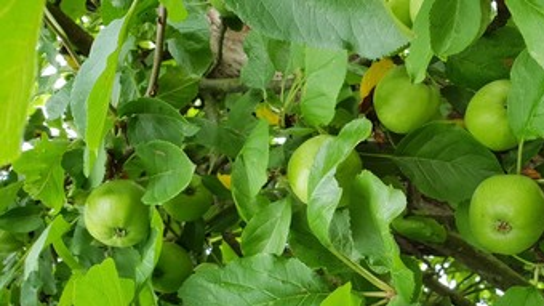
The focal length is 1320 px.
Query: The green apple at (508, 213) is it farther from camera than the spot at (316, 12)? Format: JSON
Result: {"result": true}
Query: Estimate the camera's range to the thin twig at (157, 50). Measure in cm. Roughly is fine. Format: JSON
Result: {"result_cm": 96}
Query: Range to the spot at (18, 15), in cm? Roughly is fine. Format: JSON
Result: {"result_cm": 49}
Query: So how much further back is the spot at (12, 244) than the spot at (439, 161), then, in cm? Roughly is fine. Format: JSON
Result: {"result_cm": 24}
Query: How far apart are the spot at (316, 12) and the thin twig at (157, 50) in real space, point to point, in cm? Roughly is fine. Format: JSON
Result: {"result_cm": 28}
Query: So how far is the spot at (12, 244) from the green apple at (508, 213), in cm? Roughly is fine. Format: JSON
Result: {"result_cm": 52}
